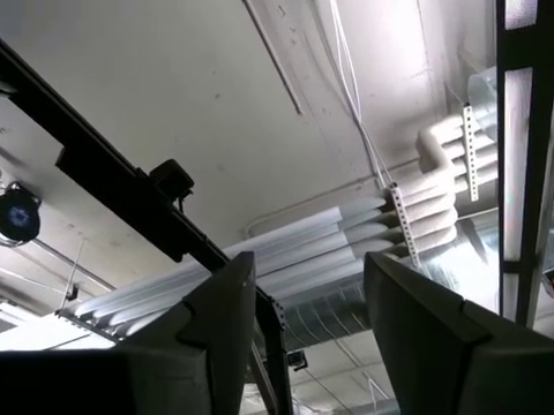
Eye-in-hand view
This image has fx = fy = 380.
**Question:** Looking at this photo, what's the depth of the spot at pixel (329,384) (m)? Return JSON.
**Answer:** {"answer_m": 4.91}

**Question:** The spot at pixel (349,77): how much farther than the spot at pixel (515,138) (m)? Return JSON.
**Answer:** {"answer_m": 0.72}

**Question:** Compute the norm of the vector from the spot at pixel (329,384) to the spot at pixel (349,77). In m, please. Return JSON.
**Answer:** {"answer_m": 4.22}

